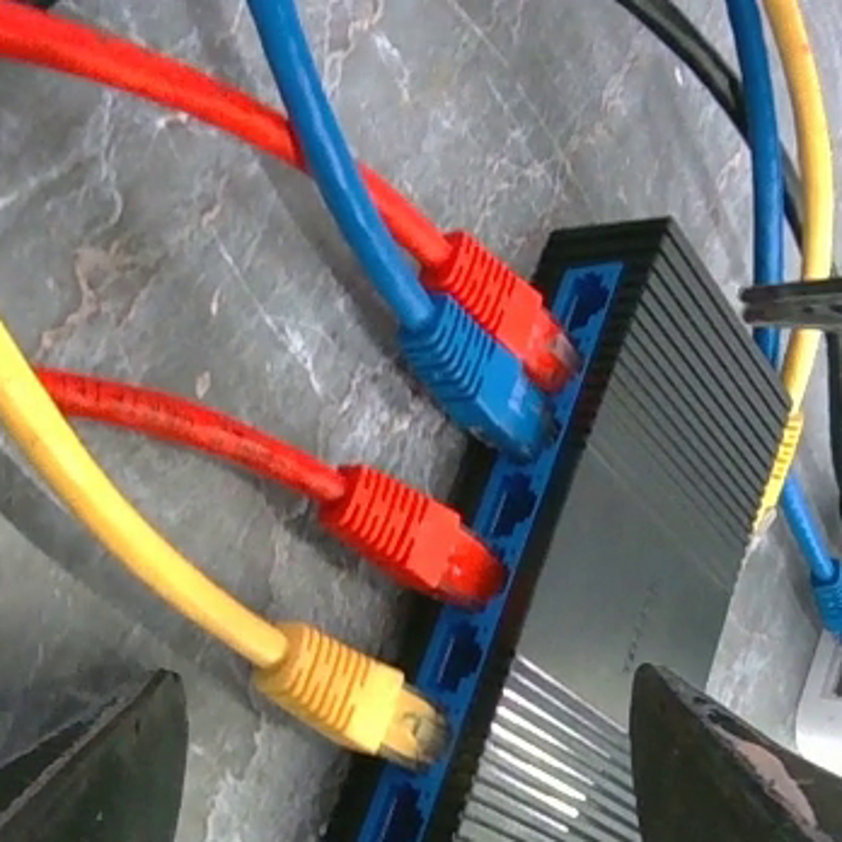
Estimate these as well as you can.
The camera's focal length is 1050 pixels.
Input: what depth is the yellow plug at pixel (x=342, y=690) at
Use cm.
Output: 15.6 cm.
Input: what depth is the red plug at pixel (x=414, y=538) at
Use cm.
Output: 16.6 cm.
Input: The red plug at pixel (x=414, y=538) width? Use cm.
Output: 1.4 cm.
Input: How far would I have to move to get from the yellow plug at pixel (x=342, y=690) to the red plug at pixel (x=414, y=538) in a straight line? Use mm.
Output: 28 mm.
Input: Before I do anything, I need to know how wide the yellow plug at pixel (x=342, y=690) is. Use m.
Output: 0.014 m.
